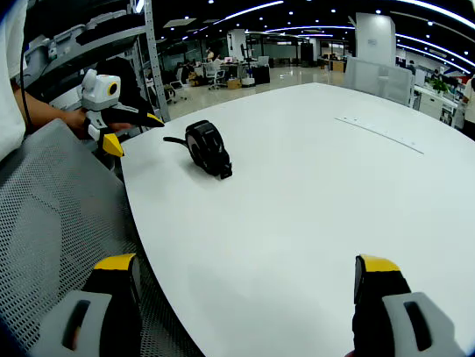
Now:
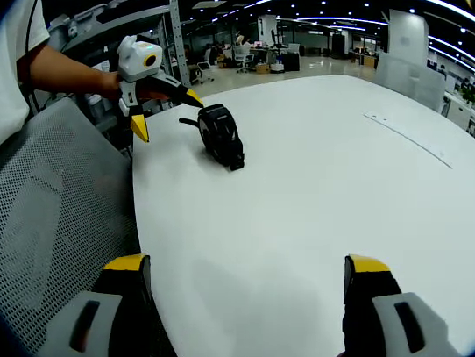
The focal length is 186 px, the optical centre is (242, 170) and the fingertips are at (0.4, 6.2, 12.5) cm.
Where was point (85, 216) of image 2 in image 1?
[87, 235]
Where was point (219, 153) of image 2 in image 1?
[208, 164]
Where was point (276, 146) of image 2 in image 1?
[259, 154]
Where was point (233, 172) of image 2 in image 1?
[223, 180]
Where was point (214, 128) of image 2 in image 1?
[203, 142]
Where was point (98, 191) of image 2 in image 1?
[97, 210]
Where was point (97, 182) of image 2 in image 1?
[94, 201]
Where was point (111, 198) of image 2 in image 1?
[110, 217]
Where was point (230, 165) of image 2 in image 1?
[219, 174]
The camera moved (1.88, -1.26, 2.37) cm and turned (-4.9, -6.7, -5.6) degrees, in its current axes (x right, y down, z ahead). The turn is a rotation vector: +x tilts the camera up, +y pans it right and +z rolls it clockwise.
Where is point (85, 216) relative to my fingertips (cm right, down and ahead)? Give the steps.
Match in image 1: (87, 235)
Lens distortion: too large to triangulate
Estimated depth ~ 16.3 cm
Right of the camera ~ -19.3 cm
Down from the camera ~ 5.6 cm
From the fingertips = (right, down, depth) - fingertips = (-19.3, 5.6, 16.3) - (0.4, 6.2, 12.5) = (-19.7, -0.6, 3.8) cm
If I closed now, would that point be between the fingertips? no
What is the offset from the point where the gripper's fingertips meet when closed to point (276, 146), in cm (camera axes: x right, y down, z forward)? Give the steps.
Match in image 1: (259, 154)
Lens distortion: small
Without the rotation = (259, 154) rotated by (4.9, 6.7, 5.6) degrees = (284, 140)
Shift in x = 284 - 276 = 8 px, too small to triangulate
Estimated depth ~ 33.4 cm
Right of the camera ~ 6.3 cm
Down from the camera ~ -4.5 cm
From the fingertips = (right, down, depth) - fingertips = (6.3, -4.5, 33.4) - (0.4, 6.2, 12.5) = (5.9, -10.7, 20.9) cm
If I closed now, would that point be between the fingertips? no
